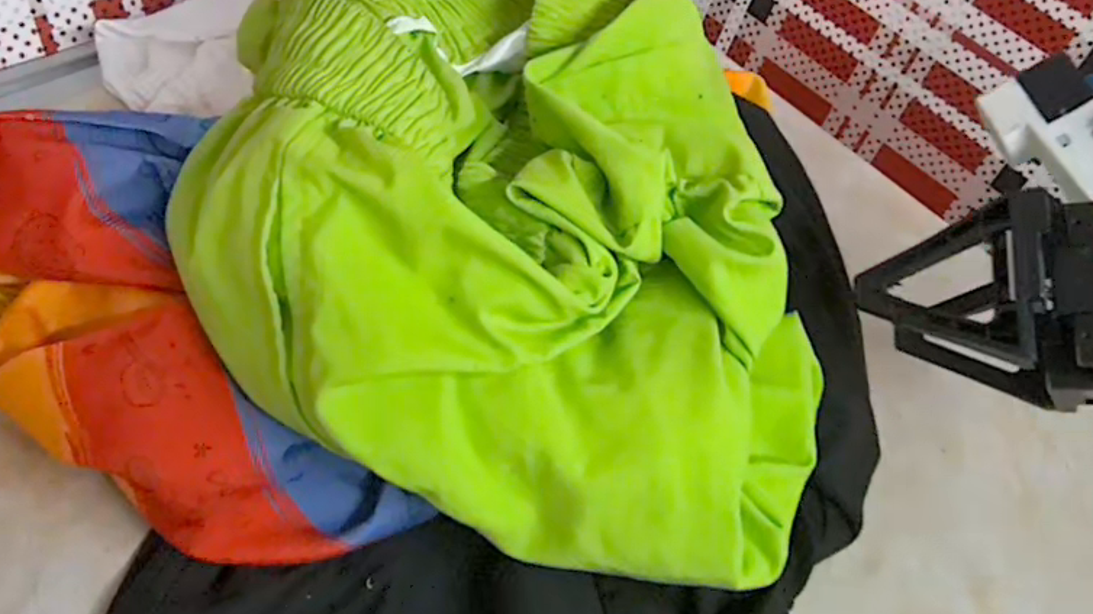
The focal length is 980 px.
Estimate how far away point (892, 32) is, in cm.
72.4
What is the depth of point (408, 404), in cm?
33.4
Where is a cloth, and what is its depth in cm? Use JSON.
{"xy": [7, 230], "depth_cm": 37.9}
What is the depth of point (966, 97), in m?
0.71
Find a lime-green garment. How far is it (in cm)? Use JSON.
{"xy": [480, 267], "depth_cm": 33.9}
